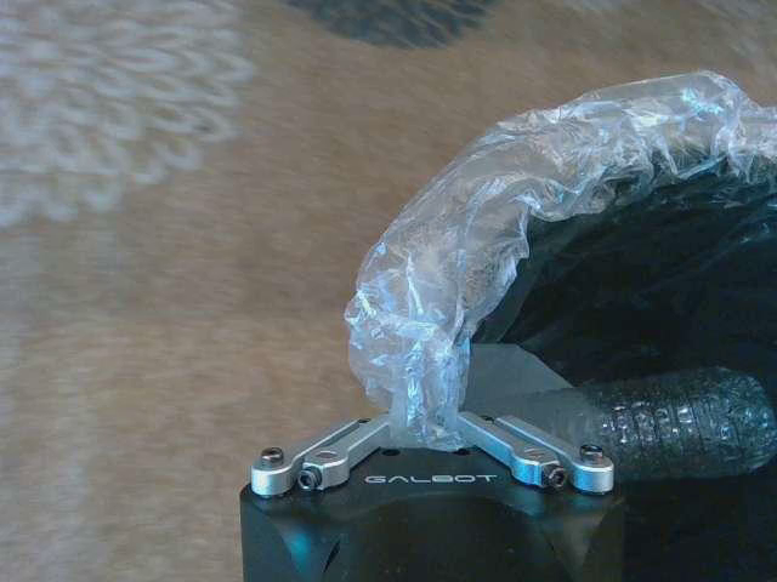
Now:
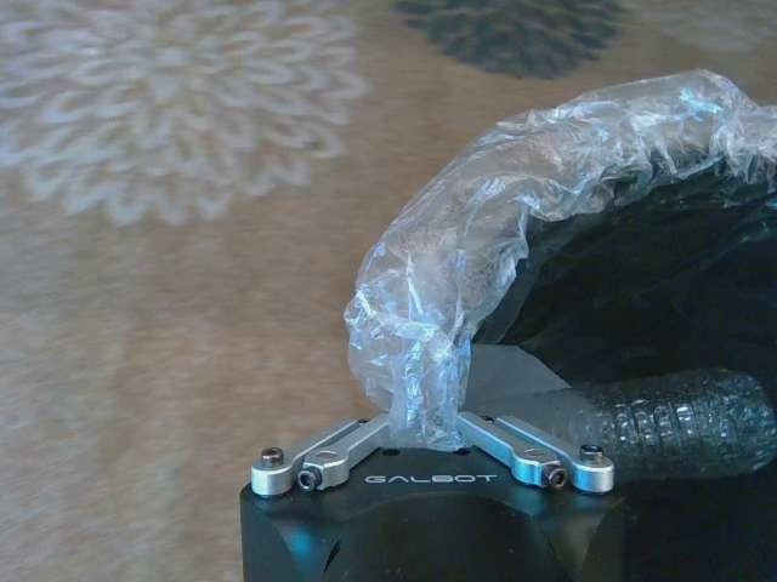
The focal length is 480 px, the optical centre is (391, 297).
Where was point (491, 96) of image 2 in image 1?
[379, 68]
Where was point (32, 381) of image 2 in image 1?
out of view
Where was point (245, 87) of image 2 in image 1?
[126, 77]
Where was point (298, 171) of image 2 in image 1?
[189, 156]
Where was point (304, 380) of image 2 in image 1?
[214, 359]
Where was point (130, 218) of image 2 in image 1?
[12, 218]
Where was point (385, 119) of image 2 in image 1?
[275, 98]
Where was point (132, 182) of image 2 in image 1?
[11, 181]
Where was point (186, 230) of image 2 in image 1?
[75, 226]
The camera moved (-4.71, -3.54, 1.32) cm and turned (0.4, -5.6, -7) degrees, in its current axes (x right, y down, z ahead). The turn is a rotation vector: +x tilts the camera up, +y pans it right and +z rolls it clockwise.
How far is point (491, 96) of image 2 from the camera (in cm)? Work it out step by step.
Same point in image 1: (379, 68)
Lens distortion: small
Corrected for the turn = (379, 68) rotated by (-0.4, 5.6, 7) degrees = (454, 74)
Disparity in x = 454 - 491 = -37 px
Pixels from centre = 454 - 391 = 63 px
Depth = (focal length * move right - pixels from centre * move ahead) / disparity = (480 * (-4.71) - 63 * 1.32) / (-37) = (-2260.8 - 83.16) / (-37) = -2343.96 / (-37) = 63.4 cm
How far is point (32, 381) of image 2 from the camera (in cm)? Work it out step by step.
Same point in image 1: out of view, so can't triangulate
Depth: about 42.4 cm
